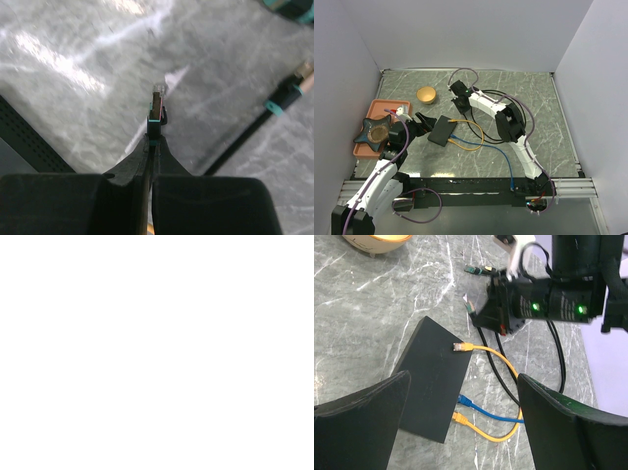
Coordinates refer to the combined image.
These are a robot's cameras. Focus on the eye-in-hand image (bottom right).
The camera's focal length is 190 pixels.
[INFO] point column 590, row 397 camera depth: 67.1 cm
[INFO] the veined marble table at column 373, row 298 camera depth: 27.0 cm
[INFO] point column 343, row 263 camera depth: 25.6 cm
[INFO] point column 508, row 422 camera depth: 38.1 cm
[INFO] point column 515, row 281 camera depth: 27.9 cm
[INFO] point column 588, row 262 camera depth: 20.5 cm
